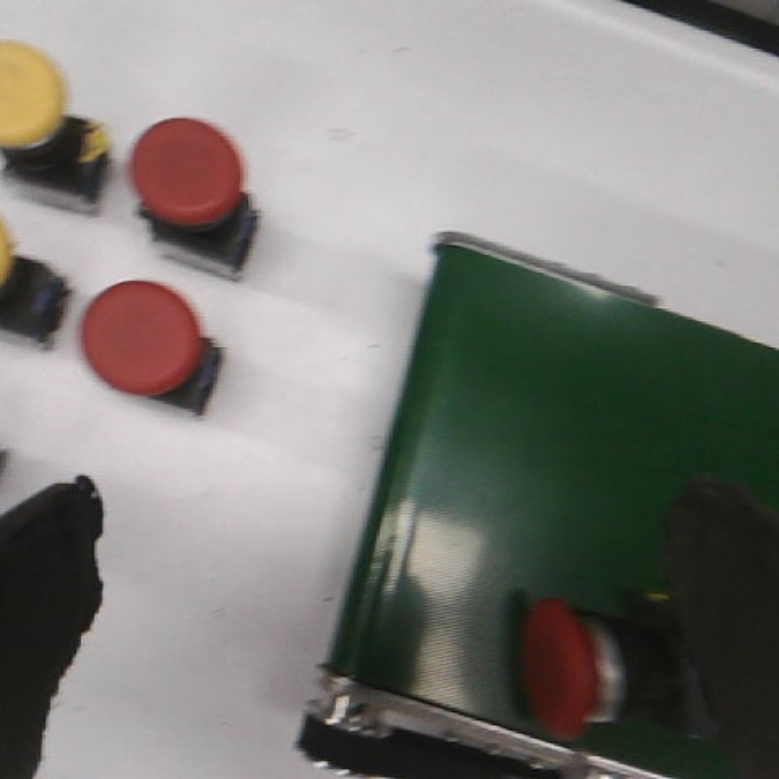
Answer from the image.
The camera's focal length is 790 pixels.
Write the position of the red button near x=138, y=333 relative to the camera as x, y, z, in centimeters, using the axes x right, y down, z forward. (-8.0, -0.6, 25.2)
